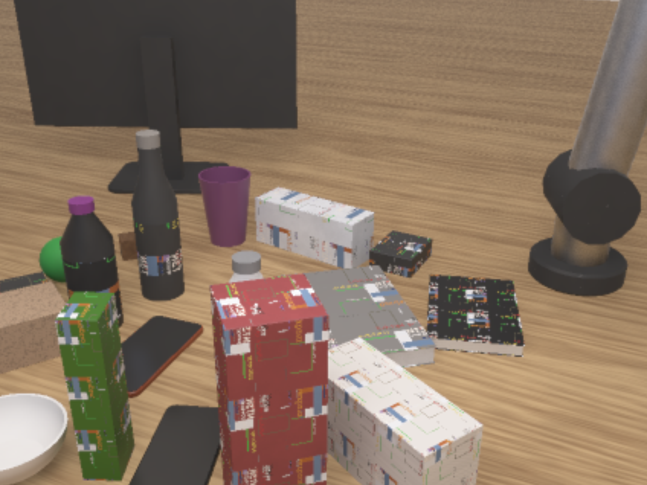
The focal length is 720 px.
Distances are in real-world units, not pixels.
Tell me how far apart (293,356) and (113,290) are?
443 millimetres

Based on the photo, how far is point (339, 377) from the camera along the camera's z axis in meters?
0.678

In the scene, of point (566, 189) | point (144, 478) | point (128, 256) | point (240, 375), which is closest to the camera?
point (240, 375)

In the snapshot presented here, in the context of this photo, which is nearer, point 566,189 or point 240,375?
point 240,375

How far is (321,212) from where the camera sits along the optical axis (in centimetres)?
109.1

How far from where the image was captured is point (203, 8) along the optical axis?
1.304 m

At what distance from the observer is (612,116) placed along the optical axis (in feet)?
3.073

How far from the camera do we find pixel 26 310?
85.1cm

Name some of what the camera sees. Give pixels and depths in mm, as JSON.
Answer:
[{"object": "box", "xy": [272, 407], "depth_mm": 551}, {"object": "bottle", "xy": [156, 224], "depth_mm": 947}, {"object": "book", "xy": [473, 316], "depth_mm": 930}]

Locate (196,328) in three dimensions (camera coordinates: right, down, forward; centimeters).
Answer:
(-16.3, 11.0, 91.4)

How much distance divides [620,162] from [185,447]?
668 mm

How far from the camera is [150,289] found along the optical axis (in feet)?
3.242

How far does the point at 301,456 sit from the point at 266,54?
92.6 centimetres

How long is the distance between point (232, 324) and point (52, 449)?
27.3 centimetres

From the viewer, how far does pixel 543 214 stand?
4.250ft

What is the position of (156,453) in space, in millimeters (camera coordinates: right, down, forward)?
(-164, 208, 703)

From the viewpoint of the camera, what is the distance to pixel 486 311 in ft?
3.088

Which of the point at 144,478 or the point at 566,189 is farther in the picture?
the point at 566,189
